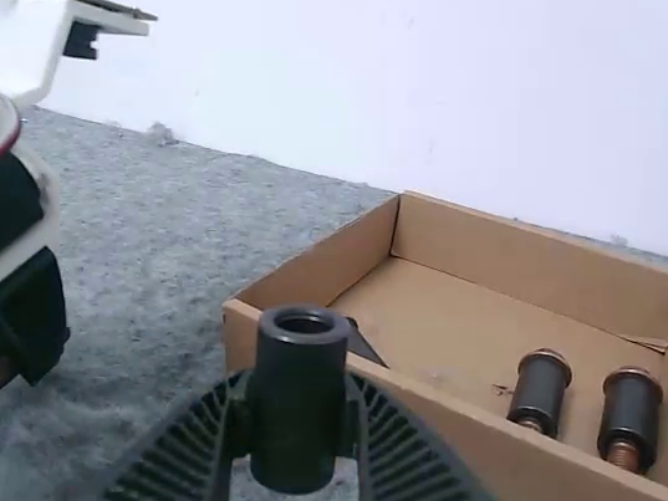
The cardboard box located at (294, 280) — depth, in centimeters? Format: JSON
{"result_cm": 24.6}
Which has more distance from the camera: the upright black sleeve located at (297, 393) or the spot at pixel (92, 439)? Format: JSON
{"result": "spot at pixel (92, 439)"}
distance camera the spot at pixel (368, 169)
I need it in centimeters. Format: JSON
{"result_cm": 46.4}
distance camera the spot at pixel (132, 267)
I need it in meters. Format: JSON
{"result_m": 0.307}
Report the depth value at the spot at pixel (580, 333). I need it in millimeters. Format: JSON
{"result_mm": 282}
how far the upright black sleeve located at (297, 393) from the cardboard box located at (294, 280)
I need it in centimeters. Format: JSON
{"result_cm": 14.4}
